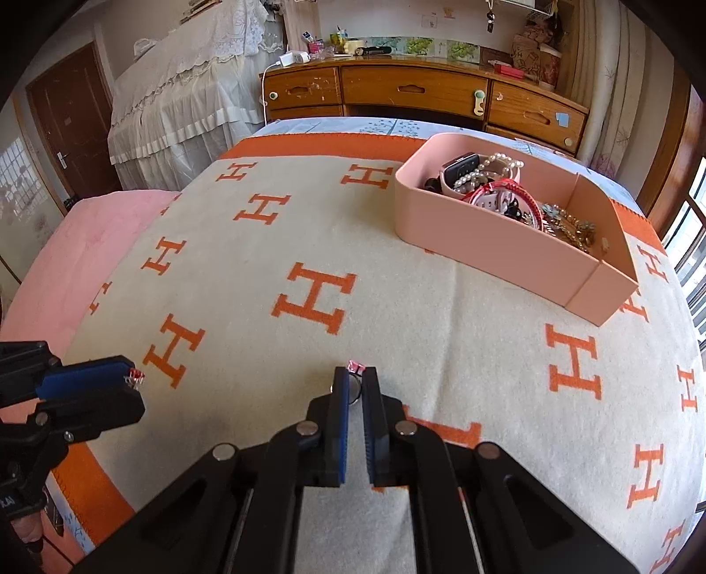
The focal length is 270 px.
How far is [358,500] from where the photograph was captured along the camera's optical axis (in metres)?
0.100

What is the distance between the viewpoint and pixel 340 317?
15.7 cm

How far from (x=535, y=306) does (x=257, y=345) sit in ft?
0.580

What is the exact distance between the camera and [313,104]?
796 mm

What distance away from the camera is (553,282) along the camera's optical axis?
13.7cm

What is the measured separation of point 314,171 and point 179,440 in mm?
268

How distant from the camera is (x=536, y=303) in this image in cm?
14.9

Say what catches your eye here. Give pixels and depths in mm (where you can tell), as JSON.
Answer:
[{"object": "pink cover", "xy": [75, 265]}, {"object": "pink stone", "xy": [355, 370]}, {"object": "wooden dresser", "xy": [419, 97], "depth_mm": 665}, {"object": "pink box", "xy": [494, 247], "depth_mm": 147}]

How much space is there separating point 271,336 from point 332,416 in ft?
0.272

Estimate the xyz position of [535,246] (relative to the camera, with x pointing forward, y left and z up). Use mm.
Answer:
(129, -105, 34)

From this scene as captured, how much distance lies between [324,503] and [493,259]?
0.168m

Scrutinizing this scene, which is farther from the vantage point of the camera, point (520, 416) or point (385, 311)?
point (385, 311)

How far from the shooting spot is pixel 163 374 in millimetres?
143

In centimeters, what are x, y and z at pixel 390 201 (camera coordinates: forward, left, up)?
(21.6, -3.1, 8.7)

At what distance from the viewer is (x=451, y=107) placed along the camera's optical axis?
65.0cm

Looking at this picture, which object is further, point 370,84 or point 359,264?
point 370,84

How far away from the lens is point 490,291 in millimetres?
157

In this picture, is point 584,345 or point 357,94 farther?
point 357,94
